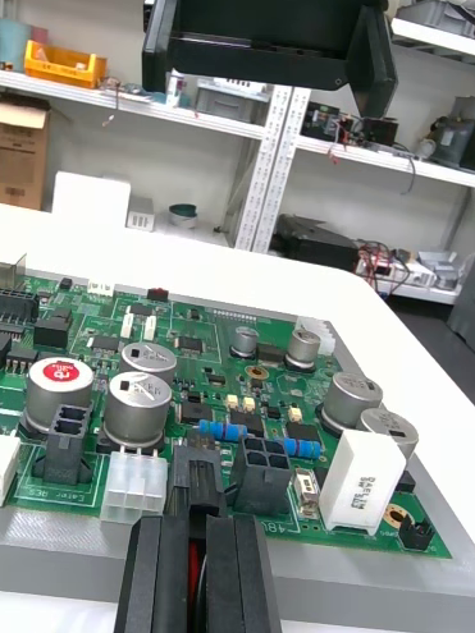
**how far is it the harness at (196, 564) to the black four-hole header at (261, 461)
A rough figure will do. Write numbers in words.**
forty millimetres

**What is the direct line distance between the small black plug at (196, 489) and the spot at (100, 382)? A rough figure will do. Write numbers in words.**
sixty-seven millimetres

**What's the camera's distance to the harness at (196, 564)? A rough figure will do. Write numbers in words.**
one hundred millimetres

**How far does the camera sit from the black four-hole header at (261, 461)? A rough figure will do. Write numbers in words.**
one hundred thirty-five millimetres

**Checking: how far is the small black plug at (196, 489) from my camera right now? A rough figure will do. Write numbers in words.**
one hundred seventeen millimetres

